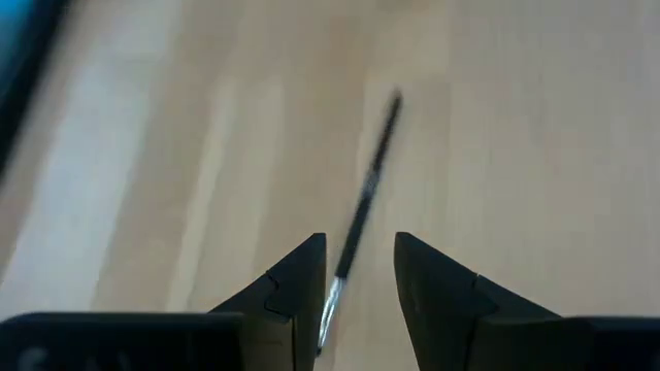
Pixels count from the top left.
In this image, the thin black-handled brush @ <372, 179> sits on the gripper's right.
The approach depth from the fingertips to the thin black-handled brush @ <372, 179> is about 76 mm.
